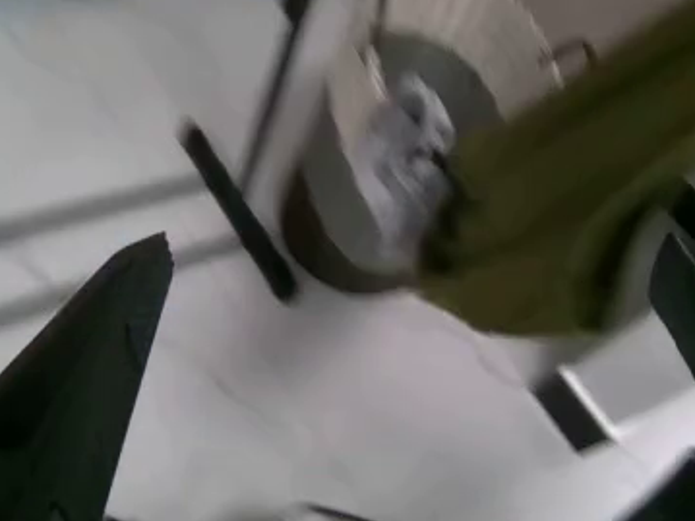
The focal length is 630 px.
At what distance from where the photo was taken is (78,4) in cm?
131.3

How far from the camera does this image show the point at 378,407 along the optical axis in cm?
105.6

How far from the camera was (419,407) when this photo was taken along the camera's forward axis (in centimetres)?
108.3

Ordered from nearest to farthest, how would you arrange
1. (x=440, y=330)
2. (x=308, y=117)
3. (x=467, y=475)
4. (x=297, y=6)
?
1. (x=297, y=6)
2. (x=467, y=475)
3. (x=440, y=330)
4. (x=308, y=117)

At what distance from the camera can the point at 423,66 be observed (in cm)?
118.6

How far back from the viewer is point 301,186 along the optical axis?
3.485 feet

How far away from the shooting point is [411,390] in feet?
3.591

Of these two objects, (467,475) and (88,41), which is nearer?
(467,475)

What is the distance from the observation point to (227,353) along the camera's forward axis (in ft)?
3.336

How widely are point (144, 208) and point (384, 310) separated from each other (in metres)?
0.467

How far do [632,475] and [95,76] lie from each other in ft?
4.205

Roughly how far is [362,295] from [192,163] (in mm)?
410

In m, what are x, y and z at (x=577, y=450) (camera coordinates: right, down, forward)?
(0.418, 0.344, 1.117)

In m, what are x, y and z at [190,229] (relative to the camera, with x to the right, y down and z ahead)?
(-0.275, -0.054, 1.120)

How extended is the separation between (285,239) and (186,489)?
1.513 ft

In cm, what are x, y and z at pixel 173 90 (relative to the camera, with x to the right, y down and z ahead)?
(-35.2, -34.5, 128.8)

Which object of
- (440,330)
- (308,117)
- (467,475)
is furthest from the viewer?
(308,117)

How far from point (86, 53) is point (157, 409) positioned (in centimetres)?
75.1

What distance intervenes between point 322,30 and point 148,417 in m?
1.053

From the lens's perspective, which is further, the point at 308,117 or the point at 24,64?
the point at 308,117

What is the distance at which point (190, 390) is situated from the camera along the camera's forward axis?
0.961 m

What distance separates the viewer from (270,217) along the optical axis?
1185mm

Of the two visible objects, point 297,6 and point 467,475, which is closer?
point 297,6
